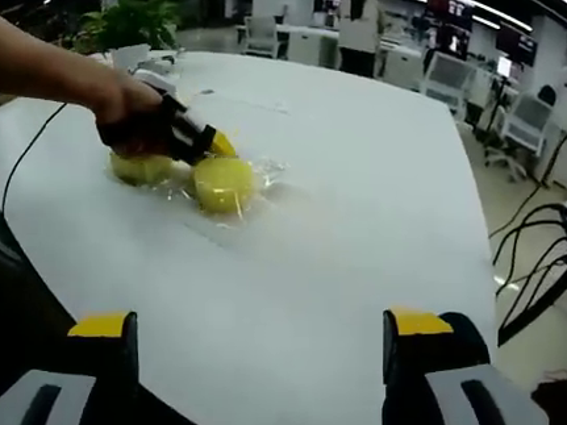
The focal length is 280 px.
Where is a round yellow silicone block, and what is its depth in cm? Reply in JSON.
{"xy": [222, 180], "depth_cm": 34.1}
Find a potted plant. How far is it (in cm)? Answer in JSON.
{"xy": [134, 26], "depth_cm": 78.9}
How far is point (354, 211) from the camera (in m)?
0.360
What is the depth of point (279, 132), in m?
0.542
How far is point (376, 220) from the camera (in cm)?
34.6
